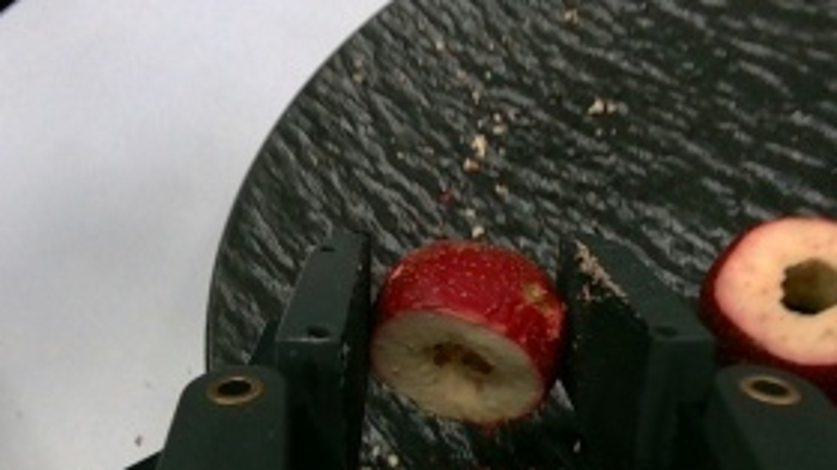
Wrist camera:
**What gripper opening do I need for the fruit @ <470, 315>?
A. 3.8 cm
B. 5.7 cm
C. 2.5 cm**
C. 2.5 cm

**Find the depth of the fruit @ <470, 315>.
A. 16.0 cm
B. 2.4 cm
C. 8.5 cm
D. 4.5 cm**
C. 8.5 cm

